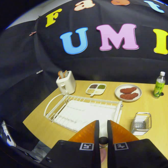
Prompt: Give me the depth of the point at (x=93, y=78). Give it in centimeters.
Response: ~84.3 cm.

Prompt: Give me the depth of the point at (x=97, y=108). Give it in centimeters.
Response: ~46.7 cm.

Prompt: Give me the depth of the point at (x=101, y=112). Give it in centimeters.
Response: ~42.7 cm.

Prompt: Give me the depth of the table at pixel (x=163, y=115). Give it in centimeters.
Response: ~26.0 cm.

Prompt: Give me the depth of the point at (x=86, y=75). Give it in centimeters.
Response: ~85.6 cm.

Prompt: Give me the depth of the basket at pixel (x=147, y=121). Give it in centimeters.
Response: ~24.5 cm.

